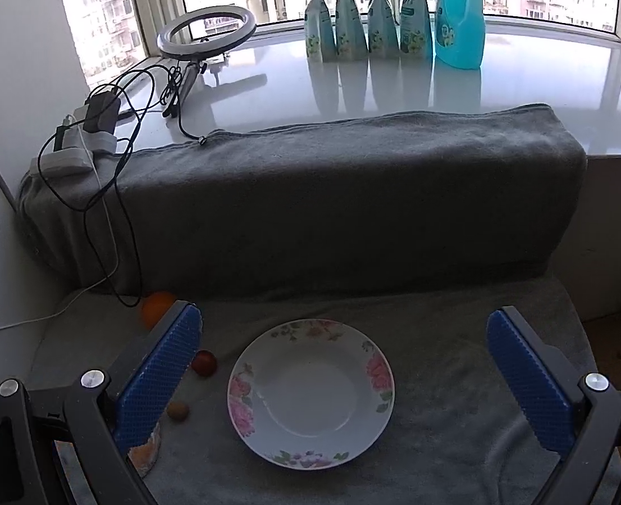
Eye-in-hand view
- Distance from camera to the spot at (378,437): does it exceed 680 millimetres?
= no
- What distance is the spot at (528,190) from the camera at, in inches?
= 12.7
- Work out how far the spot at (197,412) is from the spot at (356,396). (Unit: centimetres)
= 18.7
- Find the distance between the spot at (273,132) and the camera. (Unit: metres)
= 0.387
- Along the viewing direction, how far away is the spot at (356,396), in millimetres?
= 356
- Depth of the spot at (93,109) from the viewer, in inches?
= 15.9
